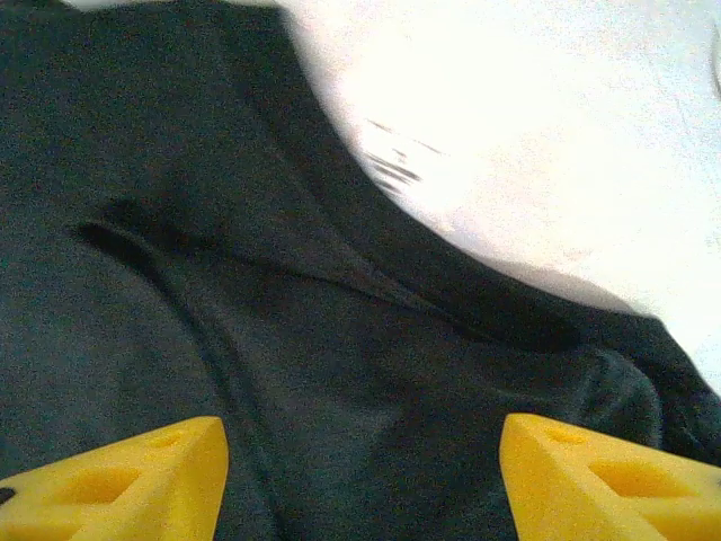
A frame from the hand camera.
viewer distance to the shirt at (x=283, y=339):
15.4 cm
the surface at (x=228, y=262) distance from viewpoint:
16.4 cm
the surface at (x=459, y=438) depth estimate:
14.0 cm
the surface at (x=683, y=120) distance from lens:
11.3 cm
